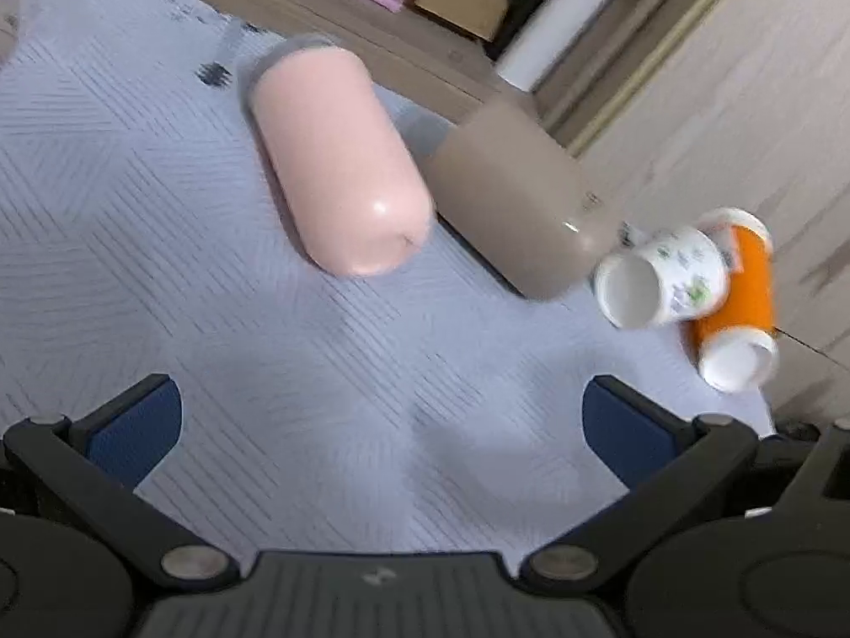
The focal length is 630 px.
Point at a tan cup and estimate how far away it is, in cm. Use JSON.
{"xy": [515, 203], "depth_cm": 32.3}
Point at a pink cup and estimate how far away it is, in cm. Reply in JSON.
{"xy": [334, 174], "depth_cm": 26.8}
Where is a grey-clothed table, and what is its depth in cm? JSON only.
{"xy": [48, 254], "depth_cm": 21.8}
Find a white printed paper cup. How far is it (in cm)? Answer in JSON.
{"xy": [663, 279], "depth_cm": 36.6}
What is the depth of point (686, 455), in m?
0.08
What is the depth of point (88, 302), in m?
0.21
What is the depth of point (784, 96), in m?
0.64
